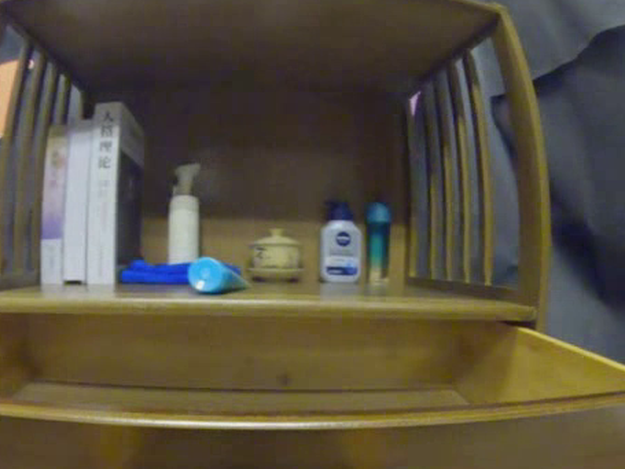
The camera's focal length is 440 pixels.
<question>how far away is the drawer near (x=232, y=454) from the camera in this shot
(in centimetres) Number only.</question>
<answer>11.7</answer>
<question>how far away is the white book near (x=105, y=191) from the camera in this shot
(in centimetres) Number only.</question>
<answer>51.2</answer>
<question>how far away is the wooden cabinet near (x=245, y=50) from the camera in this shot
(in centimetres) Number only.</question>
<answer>56.5</answer>
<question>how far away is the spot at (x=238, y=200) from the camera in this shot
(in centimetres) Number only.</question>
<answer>69.2</answer>
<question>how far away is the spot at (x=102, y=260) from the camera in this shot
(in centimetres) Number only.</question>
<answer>50.5</answer>
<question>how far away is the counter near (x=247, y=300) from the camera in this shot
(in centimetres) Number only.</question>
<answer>34.4</answer>
